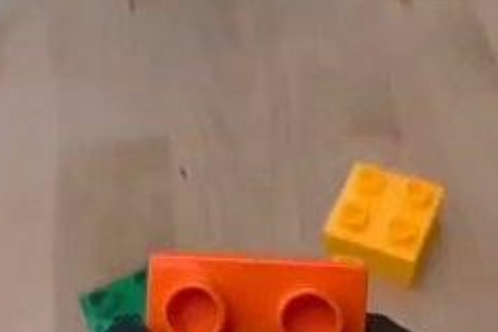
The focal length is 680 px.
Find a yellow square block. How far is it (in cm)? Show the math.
Position in the image: (381, 219)
Opposite edges: (336, 202), (430, 239)
Size in pixels = √((430 − 336)² + (239 − 202)²) = 101 px
True size ≈ 3.3 cm
Distance = focal length × true size / size in pixels = 680 × 3.3 / 101 = 22.2 cm
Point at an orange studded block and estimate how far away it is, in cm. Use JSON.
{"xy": [255, 320], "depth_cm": 9.8}
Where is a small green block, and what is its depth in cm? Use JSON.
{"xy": [116, 299], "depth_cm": 22.8}
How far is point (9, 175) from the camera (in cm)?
29.5
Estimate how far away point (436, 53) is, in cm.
28.9
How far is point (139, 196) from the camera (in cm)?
27.6
